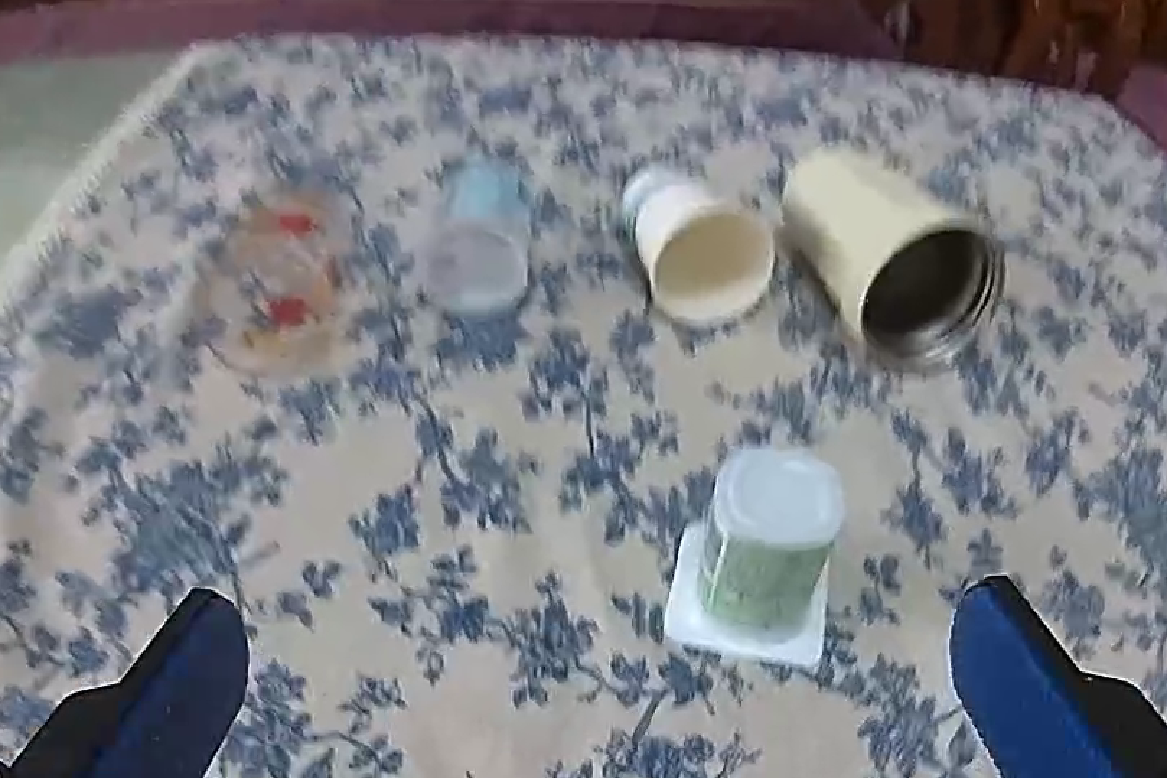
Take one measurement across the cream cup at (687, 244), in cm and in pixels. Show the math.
Actual size: about 7.0 cm
Edges: (640, 262), (760, 218)
Size in pixels = sqrt((760 - 640)^2 + (262 - 218)^2) = 128 px
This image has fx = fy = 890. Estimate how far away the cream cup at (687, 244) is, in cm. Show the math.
Depth = focal length * actual size / size in pixels = 890 * 7.0 / 128 = 48.7 cm
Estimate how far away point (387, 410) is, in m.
0.416
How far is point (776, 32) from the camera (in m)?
1.249
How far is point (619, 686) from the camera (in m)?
0.310
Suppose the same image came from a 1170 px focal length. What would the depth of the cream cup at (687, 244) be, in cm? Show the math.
Depth = focal length * actual size / size in pixels = 1170 * 7.0 / 128 = 64.0 cm
